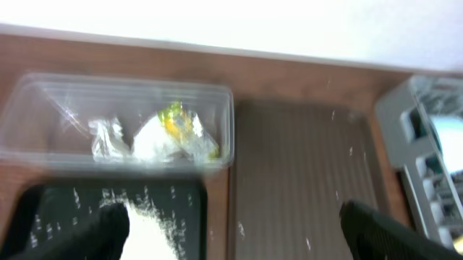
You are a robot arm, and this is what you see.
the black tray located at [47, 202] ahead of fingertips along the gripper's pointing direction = 206 millimetres
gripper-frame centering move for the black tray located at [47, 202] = left 292 millimetres / down 191 millimetres
